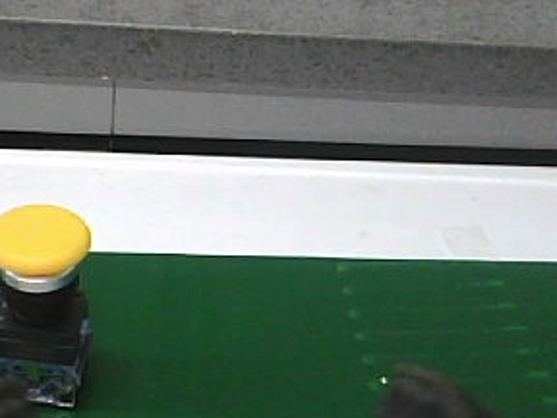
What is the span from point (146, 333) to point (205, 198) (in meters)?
0.215

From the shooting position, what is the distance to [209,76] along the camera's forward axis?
61.6 cm

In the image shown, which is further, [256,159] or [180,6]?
[256,159]

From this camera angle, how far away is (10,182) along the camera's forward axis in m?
0.600

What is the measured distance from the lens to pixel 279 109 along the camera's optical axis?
643 millimetres

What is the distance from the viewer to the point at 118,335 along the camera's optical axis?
1.320ft

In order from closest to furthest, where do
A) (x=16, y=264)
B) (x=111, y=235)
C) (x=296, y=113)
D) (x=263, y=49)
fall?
1. (x=16, y=264)
2. (x=111, y=235)
3. (x=263, y=49)
4. (x=296, y=113)

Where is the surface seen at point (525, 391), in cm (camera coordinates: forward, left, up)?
(40.8, -10.3, -7.7)

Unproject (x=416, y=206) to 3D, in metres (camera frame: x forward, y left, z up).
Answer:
(0.636, -0.091, 0.002)

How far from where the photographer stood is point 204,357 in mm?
399

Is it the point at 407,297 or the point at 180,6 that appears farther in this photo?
the point at 180,6

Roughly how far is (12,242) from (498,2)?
0.452 metres

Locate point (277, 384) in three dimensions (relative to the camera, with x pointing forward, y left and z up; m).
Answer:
(0.392, 0.000, -0.072)

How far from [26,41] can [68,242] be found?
0.918 feet

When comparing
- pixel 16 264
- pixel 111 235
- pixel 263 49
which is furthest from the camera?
pixel 263 49

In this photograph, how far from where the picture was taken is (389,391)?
0.385 ft

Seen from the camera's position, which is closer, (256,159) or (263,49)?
(263,49)

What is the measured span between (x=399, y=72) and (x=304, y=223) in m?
0.119

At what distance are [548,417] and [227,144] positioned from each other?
1.070 feet

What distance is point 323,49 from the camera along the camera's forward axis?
613mm

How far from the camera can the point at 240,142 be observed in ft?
2.162

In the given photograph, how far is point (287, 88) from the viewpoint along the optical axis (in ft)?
2.062

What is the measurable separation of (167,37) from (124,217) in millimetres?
116
